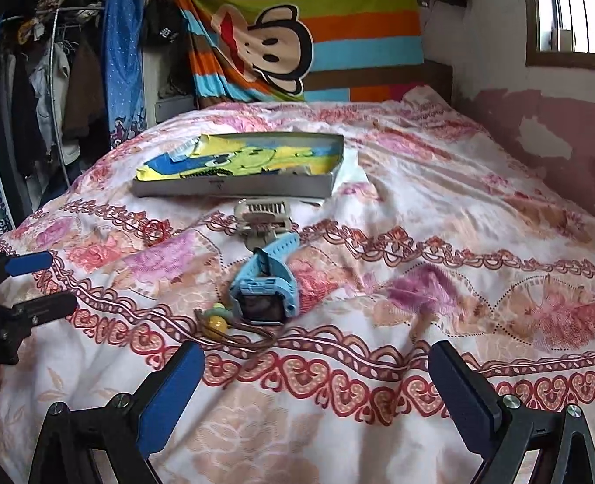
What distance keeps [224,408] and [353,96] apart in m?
1.807

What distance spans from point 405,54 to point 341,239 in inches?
67.08

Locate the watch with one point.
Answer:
(262, 289)

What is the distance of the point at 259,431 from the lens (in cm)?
11.2

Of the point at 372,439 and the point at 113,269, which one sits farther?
the point at 113,269

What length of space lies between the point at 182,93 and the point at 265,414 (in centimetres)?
173.6

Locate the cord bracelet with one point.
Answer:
[225, 326]

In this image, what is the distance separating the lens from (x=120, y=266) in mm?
244

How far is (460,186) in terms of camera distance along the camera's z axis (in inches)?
17.01

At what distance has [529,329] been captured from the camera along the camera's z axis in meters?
0.161

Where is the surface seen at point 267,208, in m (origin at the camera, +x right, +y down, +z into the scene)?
(-0.034, -0.038, 0.306)

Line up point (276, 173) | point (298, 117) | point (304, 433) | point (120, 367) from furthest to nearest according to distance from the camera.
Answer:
point (298, 117)
point (276, 173)
point (120, 367)
point (304, 433)

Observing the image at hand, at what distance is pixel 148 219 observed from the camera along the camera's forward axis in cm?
37.3

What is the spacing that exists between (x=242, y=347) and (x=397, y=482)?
0.136 metres

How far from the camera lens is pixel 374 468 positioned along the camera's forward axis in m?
0.099

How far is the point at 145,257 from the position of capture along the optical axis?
0.847ft

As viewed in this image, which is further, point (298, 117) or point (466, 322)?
point (298, 117)

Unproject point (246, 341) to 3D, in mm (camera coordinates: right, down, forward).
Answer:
(-39, 73, 187)

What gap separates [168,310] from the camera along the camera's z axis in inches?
7.91
